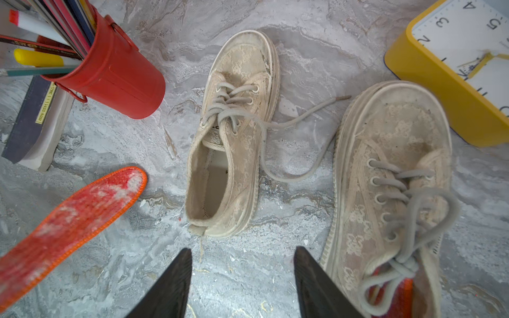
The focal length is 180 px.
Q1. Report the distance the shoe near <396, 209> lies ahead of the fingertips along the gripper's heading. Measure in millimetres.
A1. 52

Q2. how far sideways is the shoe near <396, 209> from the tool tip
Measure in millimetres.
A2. 125 to the right

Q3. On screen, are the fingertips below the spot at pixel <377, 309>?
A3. no

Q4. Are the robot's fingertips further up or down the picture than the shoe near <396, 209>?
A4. down

